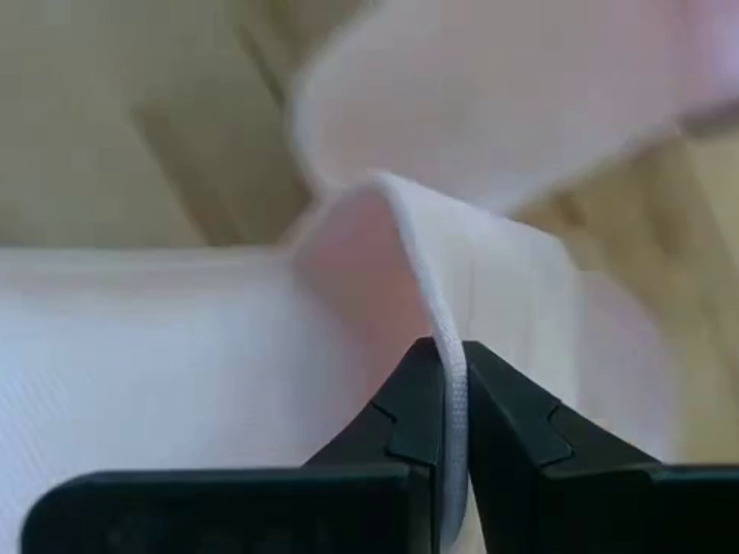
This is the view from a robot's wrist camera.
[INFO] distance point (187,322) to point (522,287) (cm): 11.9
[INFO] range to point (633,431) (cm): 24.1
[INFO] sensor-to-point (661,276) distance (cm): 24.5
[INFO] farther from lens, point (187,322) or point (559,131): point (559,131)
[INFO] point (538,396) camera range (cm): 7.5
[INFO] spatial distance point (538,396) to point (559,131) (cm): 15.2
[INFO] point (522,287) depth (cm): 18.5
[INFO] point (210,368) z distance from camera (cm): 16.8
